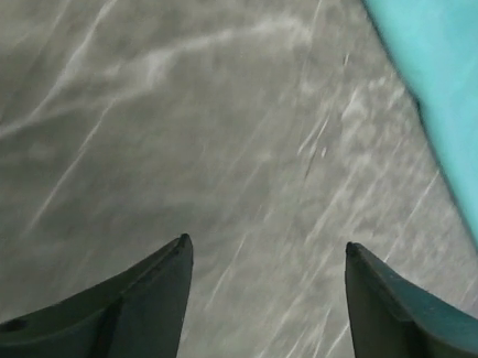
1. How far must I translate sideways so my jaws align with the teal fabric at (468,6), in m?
0.137 right
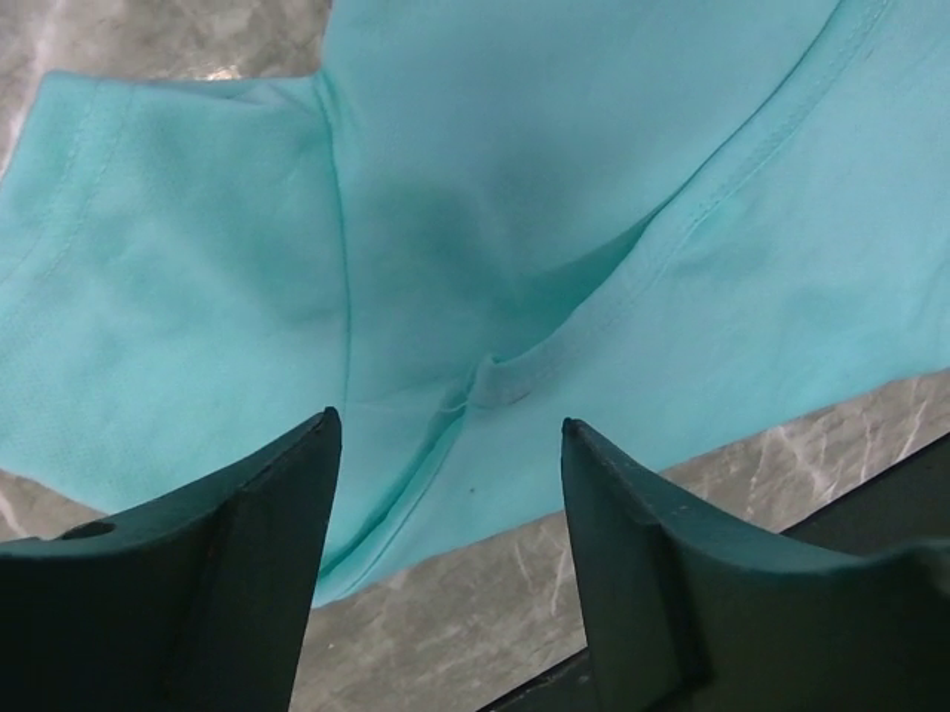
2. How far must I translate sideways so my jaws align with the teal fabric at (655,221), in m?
0.068 right
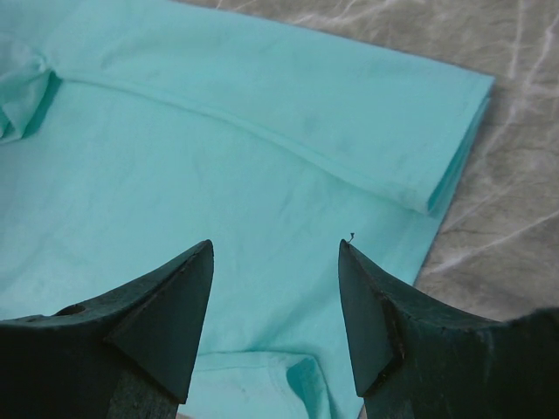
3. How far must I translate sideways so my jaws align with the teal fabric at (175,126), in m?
0.088 left
